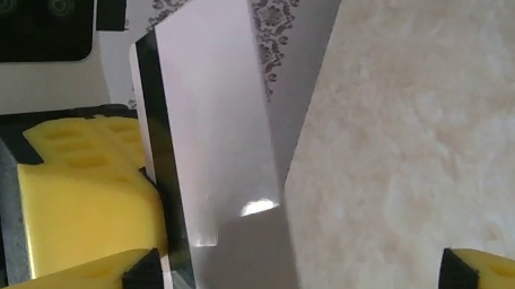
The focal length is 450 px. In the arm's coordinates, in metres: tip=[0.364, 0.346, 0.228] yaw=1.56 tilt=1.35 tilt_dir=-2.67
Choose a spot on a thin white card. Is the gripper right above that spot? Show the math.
Thin white card: pixel (220, 155)
Where the gripper would land: (302, 270)
Offset right in the picture ≈ 0.013 m (measured parallel to the ground, though from here the point appears left of the landing spot)
Offset up in the picture ≈ 0.016 m
Picture right, in the arm's axes = (cos(yaw), sin(yaw)) = (cos(1.56), sin(1.56)) = (0.011, 1.000)
Picture up, in the arm's axes = (-sin(yaw), cos(yaw)) = (-1.000, 0.011)
Move = offset right * picture right + offset up * picture up = 0.013 * (0.011, 1.000) + 0.016 * (-1.000, 0.011) = (-0.016, 0.013) m
Goal = tip + move = (0.364, 0.346) + (-0.016, 0.013) = (0.348, 0.359) m
Distance to move = sqrt((-0.016)^2 + 0.013^2) = 0.021 m
Lined up (within 0.02 m)? 0.021 >= 0.02, so no
